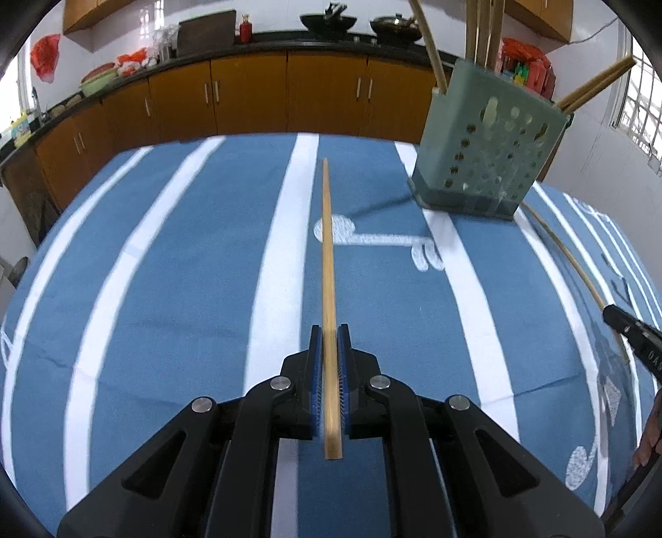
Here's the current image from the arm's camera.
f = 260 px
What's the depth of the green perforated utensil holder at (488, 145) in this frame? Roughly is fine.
7 inches.
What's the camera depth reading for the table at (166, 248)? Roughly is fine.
7 inches.
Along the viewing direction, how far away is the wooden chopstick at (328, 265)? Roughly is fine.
6 inches.
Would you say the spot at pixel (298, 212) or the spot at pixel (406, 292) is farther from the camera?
The spot at pixel (298, 212).
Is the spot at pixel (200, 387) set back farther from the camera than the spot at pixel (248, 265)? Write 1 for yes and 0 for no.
0
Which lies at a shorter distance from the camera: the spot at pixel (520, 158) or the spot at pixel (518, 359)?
The spot at pixel (518, 359).
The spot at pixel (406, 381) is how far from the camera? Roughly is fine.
5 inches.
